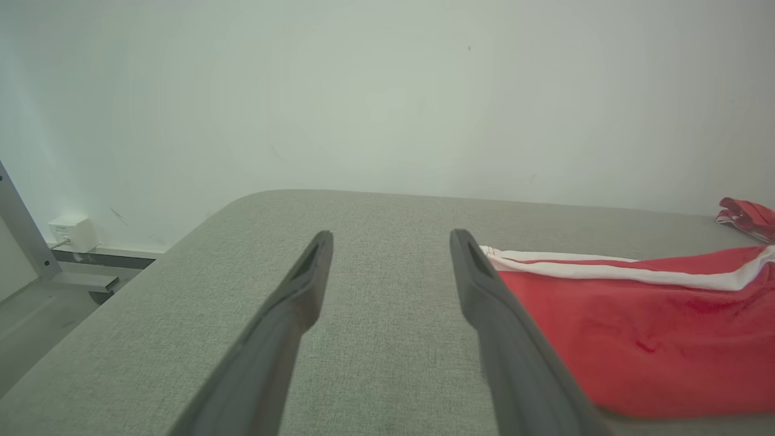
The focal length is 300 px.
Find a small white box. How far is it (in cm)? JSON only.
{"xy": [71, 226], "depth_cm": 76.3}
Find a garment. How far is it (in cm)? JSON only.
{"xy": [657, 326], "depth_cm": 23.0}
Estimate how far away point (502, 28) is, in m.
0.56
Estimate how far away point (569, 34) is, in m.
0.55
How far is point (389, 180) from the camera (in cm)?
69.9
